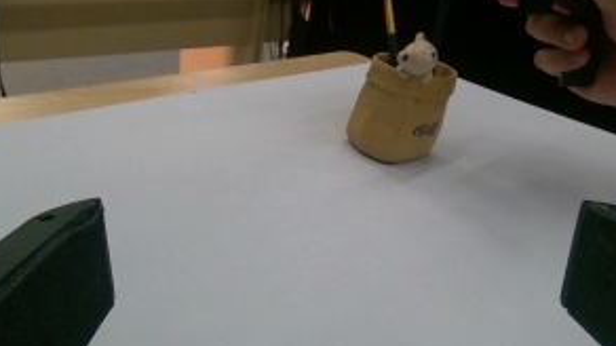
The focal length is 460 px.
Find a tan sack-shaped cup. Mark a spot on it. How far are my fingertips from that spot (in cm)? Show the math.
Where the fingertips would meet: pixel (329, 214), depth ≈ 11.2 cm
Tan sack-shaped cup: pixel (395, 121), depth ≈ 37.5 cm
Forward = object depth - fingertip depth = 37.5 - 11.2 = 26.3 cm
Right of the fingertips ≈ 7.8 cm
Down from the fingertips ≈ -7.2 cm
Distance = √(forward² + right² + down²) = √(26.3² + 7.8² + (-7.2)²) = 28.4 cm
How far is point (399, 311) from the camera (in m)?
0.247
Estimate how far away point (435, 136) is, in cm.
40.2
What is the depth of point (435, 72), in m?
0.410
